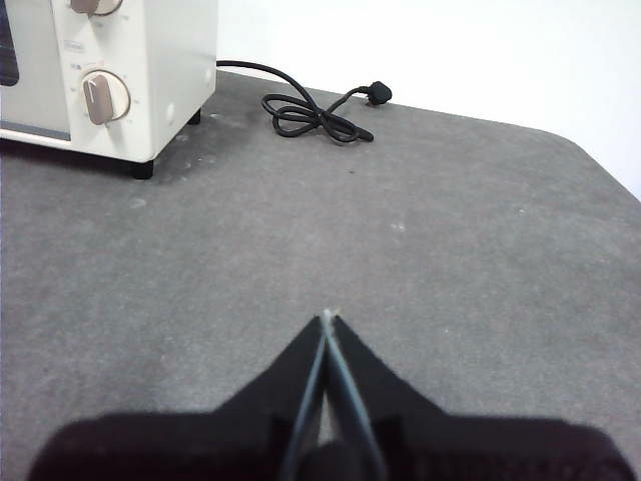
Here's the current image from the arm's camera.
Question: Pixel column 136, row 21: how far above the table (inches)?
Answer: approximately 5.3 in

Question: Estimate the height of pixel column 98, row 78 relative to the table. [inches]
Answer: approximately 3.6 in

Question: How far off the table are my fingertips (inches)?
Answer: approximately 4.5 in

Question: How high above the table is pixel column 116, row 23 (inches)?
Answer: approximately 5.2 in

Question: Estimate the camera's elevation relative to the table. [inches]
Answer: approximately 8.2 in

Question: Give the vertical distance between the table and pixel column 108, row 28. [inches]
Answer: approximately 5.0 in

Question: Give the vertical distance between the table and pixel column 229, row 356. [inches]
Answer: approximately 0.0 in

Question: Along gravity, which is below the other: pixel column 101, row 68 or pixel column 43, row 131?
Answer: pixel column 43, row 131

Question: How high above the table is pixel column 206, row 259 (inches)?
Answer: approximately 0.0 in

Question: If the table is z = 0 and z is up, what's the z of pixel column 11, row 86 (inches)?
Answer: approximately 2.8 in

